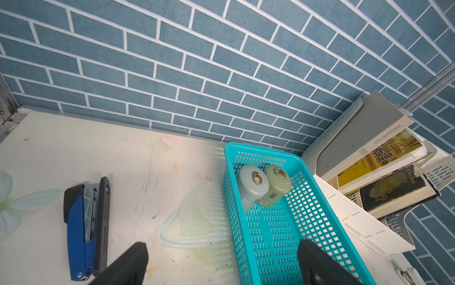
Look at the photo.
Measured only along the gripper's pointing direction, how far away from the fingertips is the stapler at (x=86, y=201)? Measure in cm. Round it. Approximately 15cm.
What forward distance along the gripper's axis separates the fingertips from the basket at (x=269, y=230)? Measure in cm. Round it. Approximately 22cm.
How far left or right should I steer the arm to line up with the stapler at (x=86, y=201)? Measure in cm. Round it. Left: 24cm.
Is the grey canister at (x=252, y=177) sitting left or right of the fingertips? Right.
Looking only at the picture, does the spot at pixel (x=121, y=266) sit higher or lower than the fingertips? Lower.
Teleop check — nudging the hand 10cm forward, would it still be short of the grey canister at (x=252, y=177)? Yep.
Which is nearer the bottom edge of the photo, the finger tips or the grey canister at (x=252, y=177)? The finger tips.
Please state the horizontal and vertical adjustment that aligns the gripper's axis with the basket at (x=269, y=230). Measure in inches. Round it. Right: 5in / down: 10in.
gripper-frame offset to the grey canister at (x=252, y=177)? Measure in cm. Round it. Right: 7cm / down: 12cm / forward: 24cm.
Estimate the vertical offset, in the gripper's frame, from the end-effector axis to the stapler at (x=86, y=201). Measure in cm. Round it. Down: 11cm.
